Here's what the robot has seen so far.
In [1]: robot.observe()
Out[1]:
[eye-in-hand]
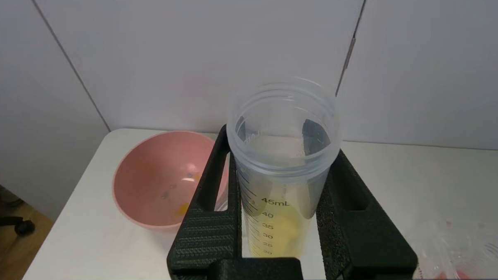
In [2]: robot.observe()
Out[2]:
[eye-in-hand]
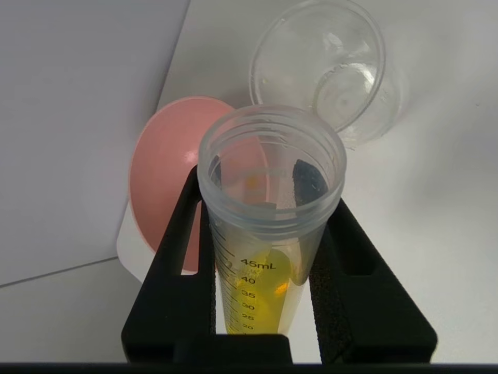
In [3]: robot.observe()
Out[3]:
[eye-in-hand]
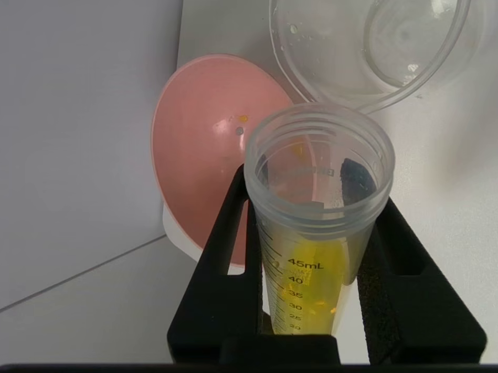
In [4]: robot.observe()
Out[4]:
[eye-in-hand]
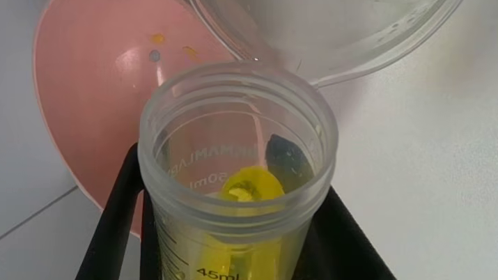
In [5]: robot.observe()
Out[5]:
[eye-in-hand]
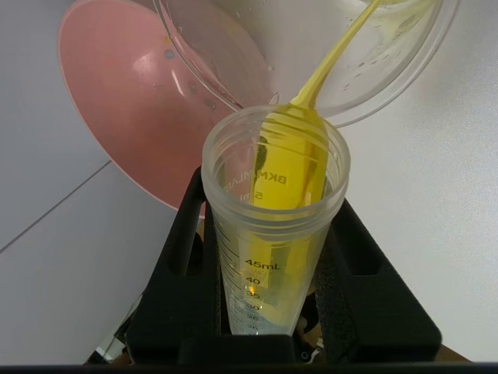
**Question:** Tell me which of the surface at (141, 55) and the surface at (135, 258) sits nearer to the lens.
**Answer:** The surface at (141, 55).

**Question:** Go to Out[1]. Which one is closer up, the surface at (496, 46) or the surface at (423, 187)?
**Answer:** The surface at (496, 46).

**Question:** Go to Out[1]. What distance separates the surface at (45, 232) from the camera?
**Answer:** 112.7cm.

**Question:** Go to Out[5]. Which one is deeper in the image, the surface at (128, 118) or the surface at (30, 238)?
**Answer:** The surface at (30, 238).

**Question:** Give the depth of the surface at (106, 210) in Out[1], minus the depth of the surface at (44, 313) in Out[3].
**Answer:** 5.6cm.

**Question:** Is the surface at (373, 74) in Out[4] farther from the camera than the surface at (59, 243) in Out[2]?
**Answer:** No.

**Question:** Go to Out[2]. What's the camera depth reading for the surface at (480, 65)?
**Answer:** 24.8cm.

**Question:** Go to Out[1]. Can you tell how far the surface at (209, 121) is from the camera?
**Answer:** 47.4cm.

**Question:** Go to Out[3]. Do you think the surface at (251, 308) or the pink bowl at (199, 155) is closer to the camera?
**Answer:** The surface at (251, 308).

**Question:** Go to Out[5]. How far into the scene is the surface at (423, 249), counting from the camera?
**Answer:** 26.2cm.

